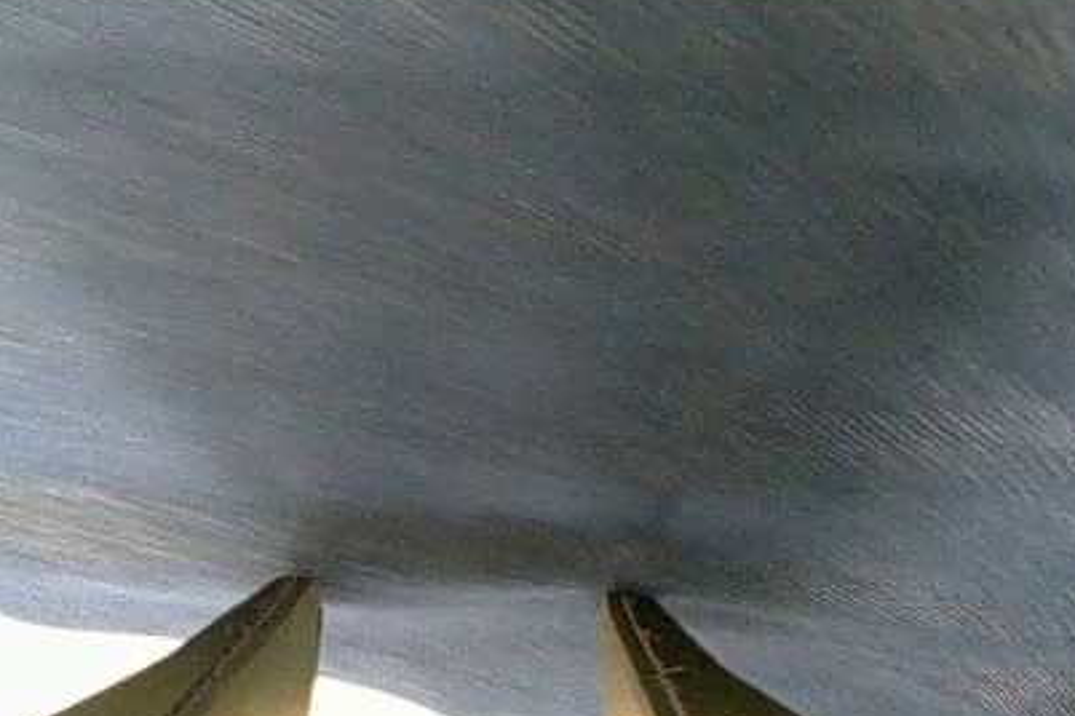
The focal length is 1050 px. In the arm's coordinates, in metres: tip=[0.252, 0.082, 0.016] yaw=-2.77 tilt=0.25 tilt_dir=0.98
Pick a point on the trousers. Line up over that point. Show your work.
Trousers: pixel (512, 183)
Where the gripper would land: (462, 567)
Offset right in the image ≈ 0.007 m
Offset up in the image ≈ 0.076 m
Image right, in the arm's axes = (cos(yaw), sin(yaw)) = (cos(-2.77), sin(-2.77)) = (-0.932, -0.363)
Image up, in the arm's axes = (-sin(yaw), cos(yaw)) = (0.363, -0.932)
Move = offset right × image right + offset up × image up = 0.007 × (-0.932, -0.363) + 0.076 × (0.363, -0.932) = (0.021, -0.073) m
New position = tip + move = (0.252, 0.082) + (0.021, -0.073) = (0.273, 0.009) m
Distance to move = √(0.021² + (-0.073)²) = 0.076 m
Lined up already (within 0.02 m)? 0.076 ≥ 0.02, so no
